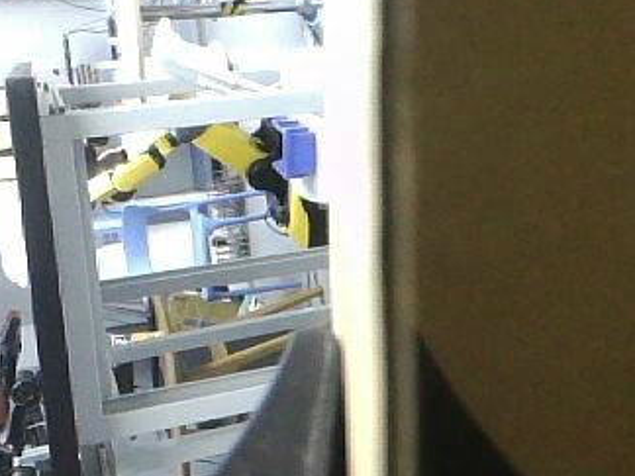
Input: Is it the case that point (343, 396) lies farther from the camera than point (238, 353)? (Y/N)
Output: N
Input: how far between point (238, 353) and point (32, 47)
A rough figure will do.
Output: ~2.9 m
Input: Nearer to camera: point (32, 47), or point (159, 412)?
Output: point (159, 412)
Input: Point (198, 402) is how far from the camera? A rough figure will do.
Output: ~2.5 m
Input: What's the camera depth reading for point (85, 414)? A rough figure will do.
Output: ~2.5 m
